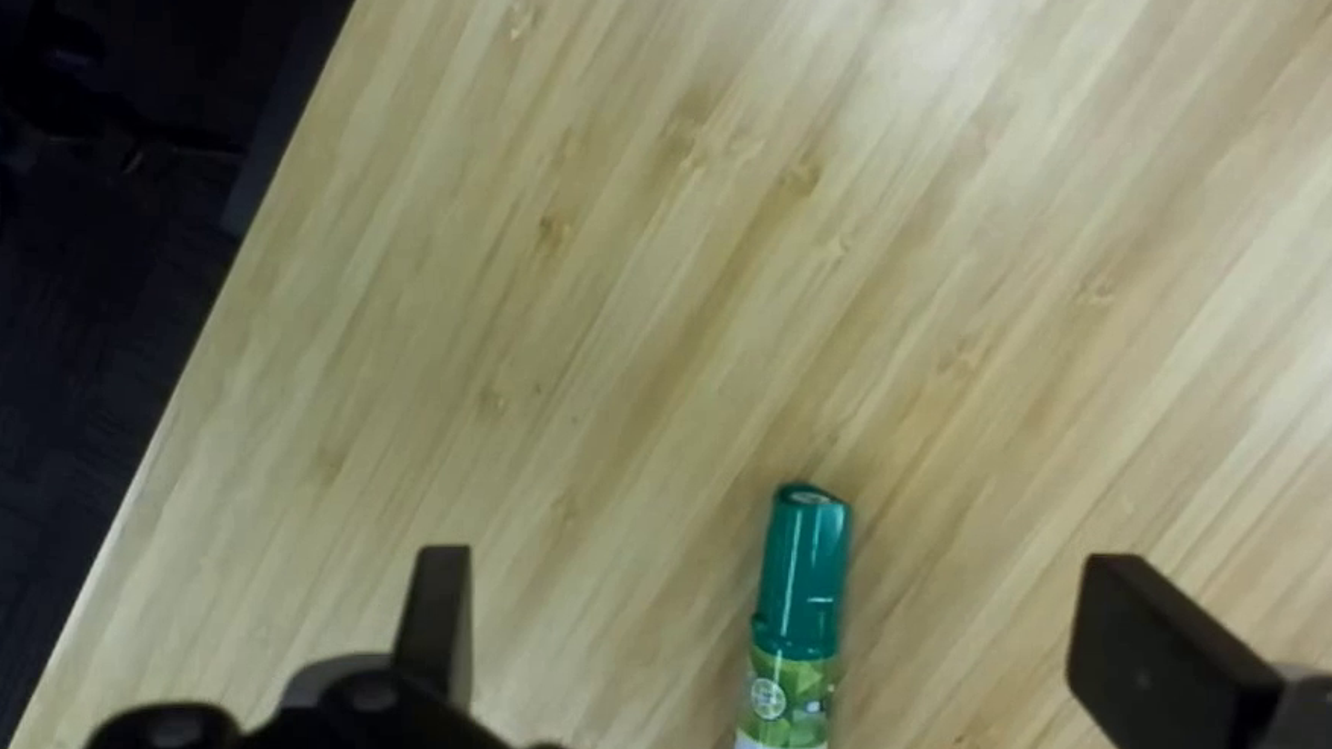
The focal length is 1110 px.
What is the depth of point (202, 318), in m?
1.162
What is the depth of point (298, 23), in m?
1.026
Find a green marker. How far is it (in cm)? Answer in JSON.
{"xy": [805, 558], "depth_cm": 23.7}
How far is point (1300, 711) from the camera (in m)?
0.112
